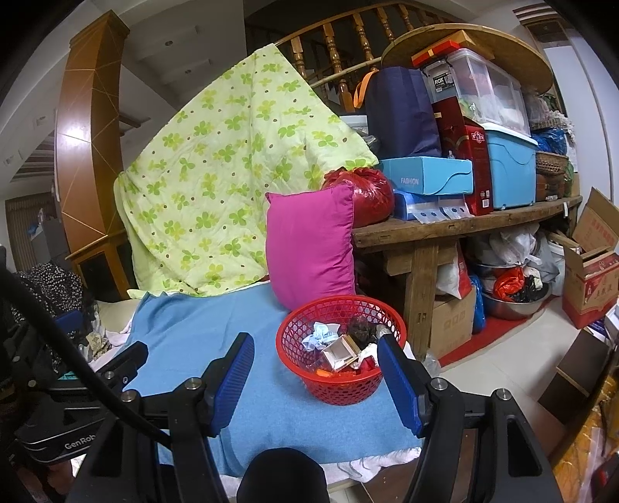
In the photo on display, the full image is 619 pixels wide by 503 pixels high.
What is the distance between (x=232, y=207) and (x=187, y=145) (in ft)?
1.563

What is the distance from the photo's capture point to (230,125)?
1080 mm

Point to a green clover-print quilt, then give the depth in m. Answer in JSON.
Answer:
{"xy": [232, 166], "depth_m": 1.143}

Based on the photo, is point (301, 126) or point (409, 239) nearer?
point (409, 239)

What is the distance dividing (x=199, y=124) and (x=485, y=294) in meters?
1.839

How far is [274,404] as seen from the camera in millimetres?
430

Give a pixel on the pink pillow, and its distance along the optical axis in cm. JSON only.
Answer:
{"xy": [310, 244], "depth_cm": 55.4}

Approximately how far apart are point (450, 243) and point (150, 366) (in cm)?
103.7

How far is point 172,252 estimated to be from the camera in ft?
3.597

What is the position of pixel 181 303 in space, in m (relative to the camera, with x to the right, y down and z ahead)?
(-0.575, 0.133, 0.917)

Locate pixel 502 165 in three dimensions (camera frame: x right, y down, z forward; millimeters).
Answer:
(713, -405, 614)

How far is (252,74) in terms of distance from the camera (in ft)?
3.167

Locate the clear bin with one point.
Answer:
[476,85]

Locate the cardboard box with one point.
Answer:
(592,267)

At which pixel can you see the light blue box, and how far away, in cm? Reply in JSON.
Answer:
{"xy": [426, 176], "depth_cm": 55.4}

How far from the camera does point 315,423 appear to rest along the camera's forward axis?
15.18 inches

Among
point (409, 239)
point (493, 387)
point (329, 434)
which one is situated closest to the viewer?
point (329, 434)

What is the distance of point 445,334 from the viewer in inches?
34.75

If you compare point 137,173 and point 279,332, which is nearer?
point 279,332

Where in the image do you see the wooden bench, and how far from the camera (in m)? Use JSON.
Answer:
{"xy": [457, 228], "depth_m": 0.616}

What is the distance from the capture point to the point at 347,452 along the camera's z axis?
35.0 cm

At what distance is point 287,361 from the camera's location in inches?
14.67

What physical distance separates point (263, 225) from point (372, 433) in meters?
1.016
